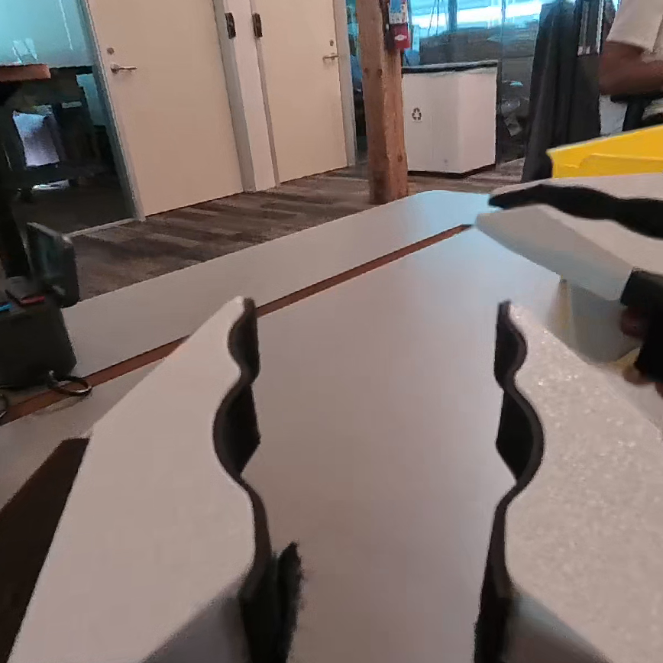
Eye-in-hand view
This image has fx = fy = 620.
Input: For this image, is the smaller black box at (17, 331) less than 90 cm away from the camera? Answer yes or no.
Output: Yes
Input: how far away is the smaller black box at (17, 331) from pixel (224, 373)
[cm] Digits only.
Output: 34.3
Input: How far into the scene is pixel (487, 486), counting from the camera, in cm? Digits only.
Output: 26.9
